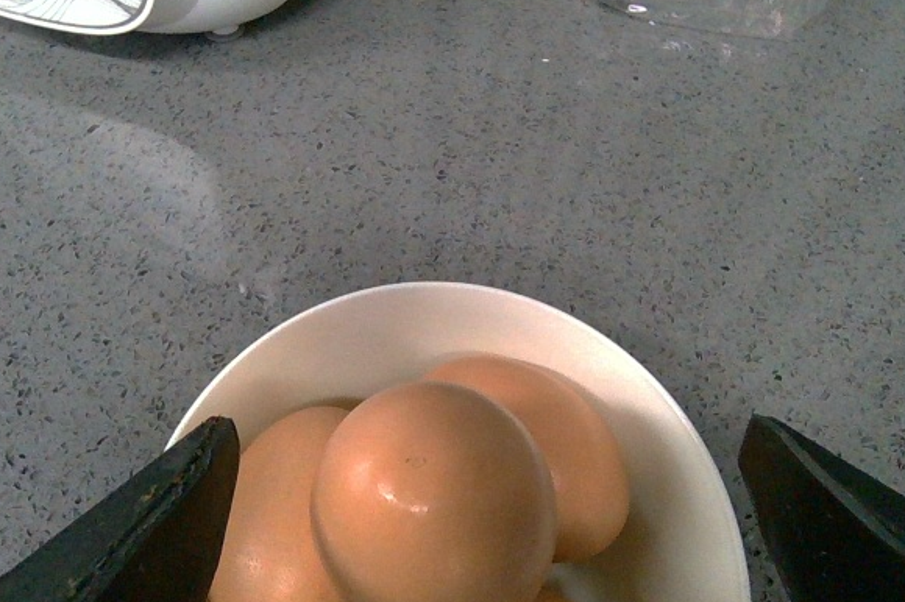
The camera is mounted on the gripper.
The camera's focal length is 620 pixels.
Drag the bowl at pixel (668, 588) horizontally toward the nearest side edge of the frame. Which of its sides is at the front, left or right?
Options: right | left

right

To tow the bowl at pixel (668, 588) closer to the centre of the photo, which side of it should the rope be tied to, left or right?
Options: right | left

left

